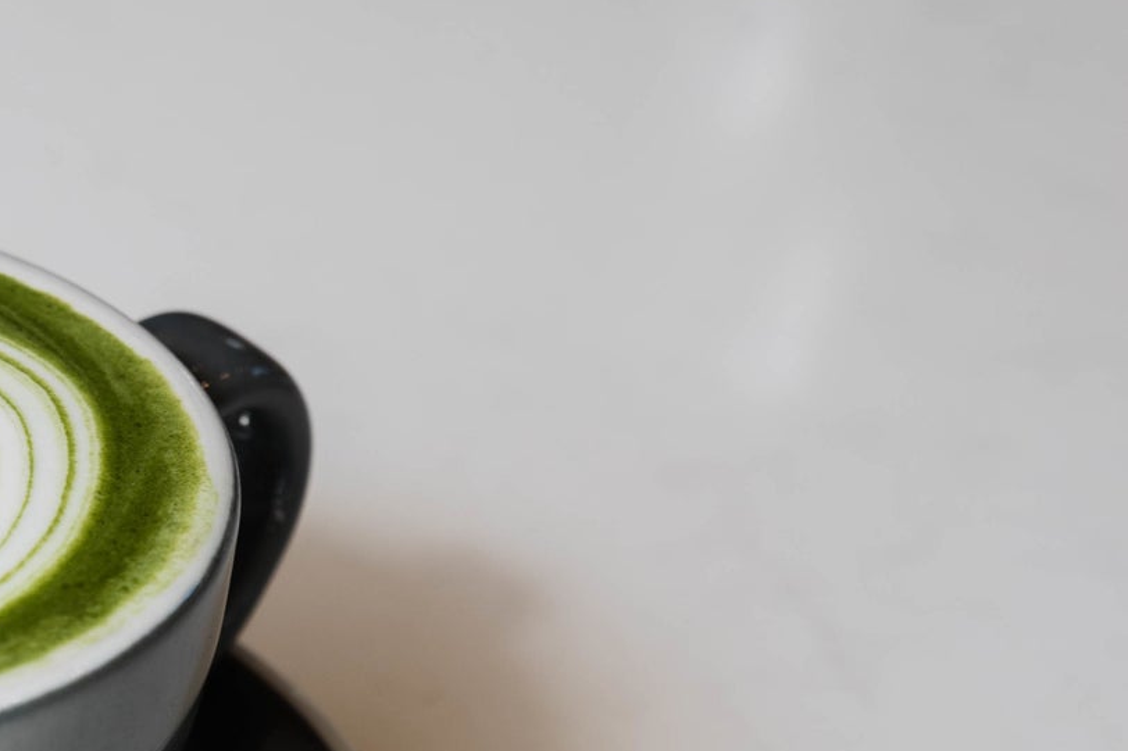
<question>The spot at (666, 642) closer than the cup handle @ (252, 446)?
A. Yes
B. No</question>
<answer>B.</answer>
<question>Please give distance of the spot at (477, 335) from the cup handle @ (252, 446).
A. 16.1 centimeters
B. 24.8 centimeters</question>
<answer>A.</answer>
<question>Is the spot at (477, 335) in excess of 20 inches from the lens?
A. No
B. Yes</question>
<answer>B.</answer>
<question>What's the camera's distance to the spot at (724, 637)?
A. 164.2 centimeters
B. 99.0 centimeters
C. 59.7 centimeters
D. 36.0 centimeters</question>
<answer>C.</answer>
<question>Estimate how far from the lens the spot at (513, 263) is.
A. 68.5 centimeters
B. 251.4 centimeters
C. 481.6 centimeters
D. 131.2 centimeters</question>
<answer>A.</answer>
